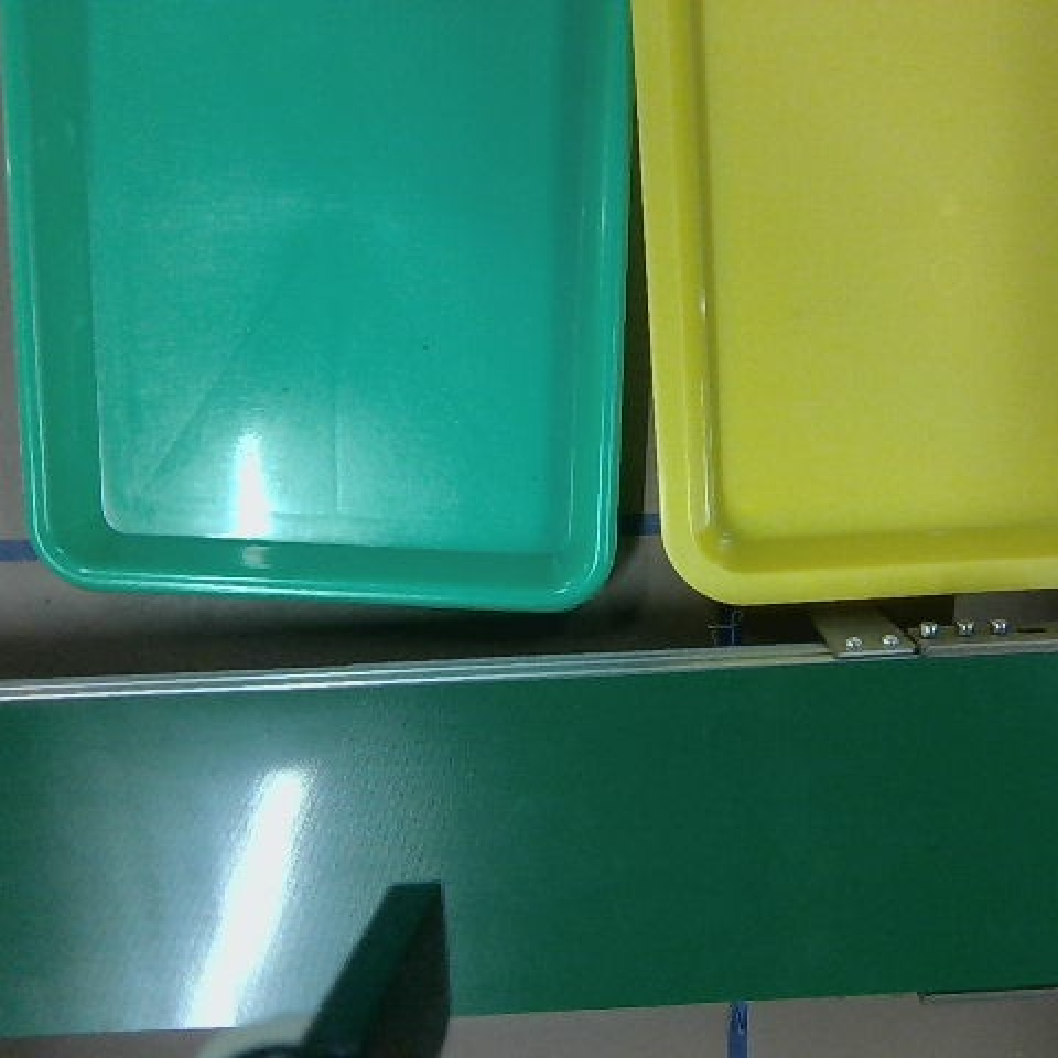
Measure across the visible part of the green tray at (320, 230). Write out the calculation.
Real size ≈ 24.9 cm
Opposite edges: (16, 305), (622, 305)
Apparent size = 622 - 16 = 606 px
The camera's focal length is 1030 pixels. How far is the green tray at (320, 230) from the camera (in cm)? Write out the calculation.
Depth = focal length · real size / apparent size = 1030 · 24.9 / 606 = 42.3 cm
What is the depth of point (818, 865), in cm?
42.6
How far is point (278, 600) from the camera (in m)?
0.471
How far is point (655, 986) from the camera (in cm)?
43.5
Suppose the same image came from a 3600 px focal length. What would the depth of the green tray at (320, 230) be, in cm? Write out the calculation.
Depth = focal length · real size / apparent size = 3600 · 24.9 / 606 = 147.9 cm
